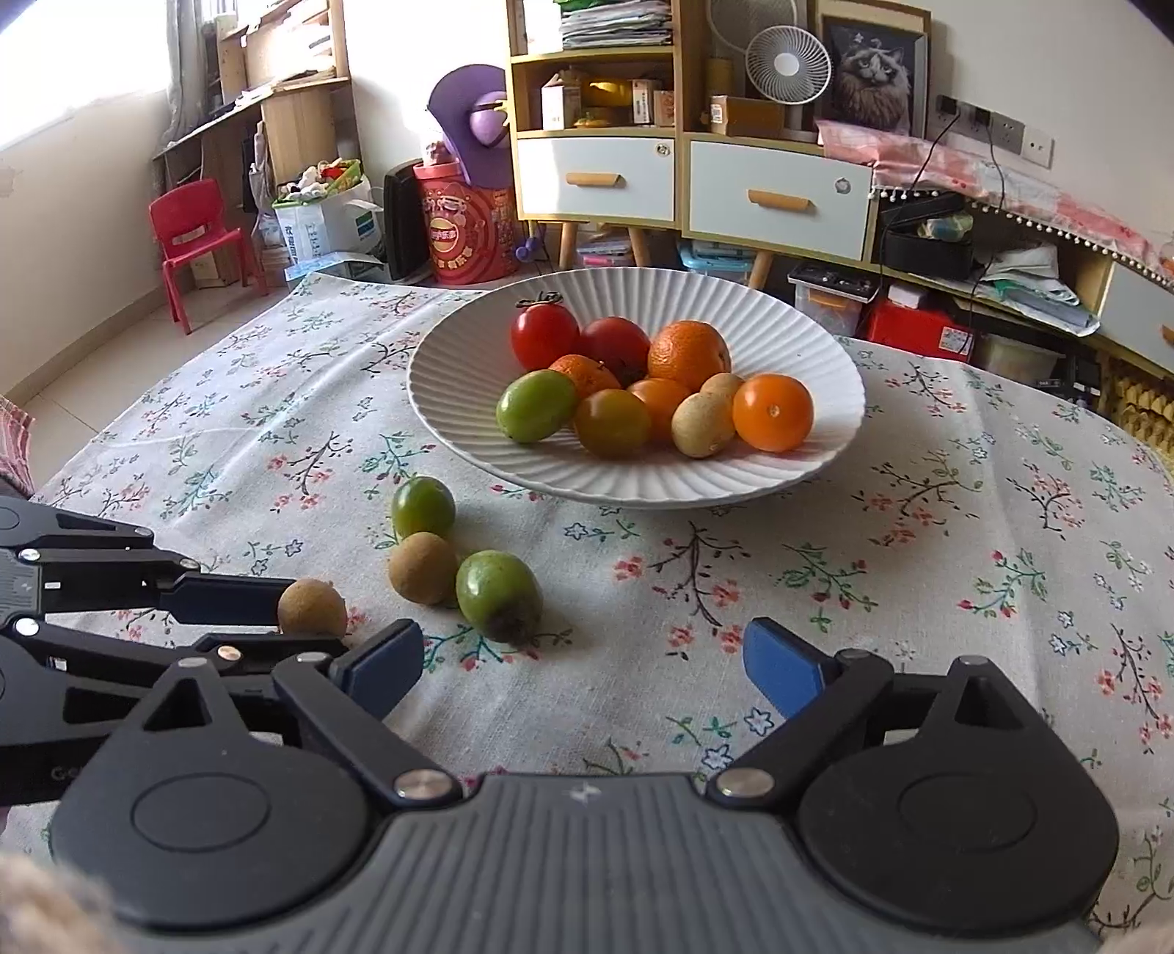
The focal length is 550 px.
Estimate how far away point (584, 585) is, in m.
0.19
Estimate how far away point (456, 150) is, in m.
1.09
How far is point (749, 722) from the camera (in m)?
0.15
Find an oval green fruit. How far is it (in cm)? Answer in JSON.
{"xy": [500, 606], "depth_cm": 16.5}
